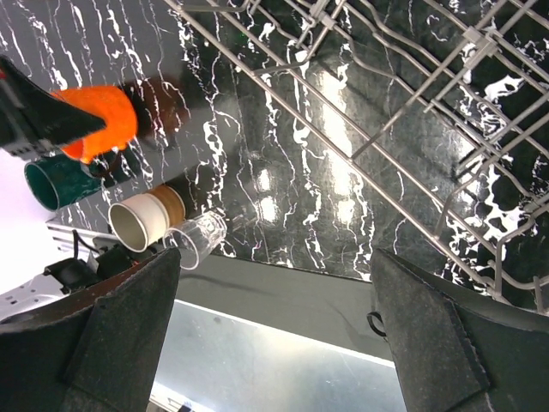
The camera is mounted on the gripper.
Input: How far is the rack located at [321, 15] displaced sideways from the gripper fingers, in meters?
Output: Right 0.041 m.
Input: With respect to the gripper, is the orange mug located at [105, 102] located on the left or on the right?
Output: Left.
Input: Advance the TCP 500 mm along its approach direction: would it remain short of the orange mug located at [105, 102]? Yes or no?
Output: No.
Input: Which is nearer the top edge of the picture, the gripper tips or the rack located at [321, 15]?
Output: The rack located at [321, 15].
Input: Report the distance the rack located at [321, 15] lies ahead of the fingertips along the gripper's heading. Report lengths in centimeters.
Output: Approximately 24.4 cm.
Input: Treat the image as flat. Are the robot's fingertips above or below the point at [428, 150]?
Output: Below.
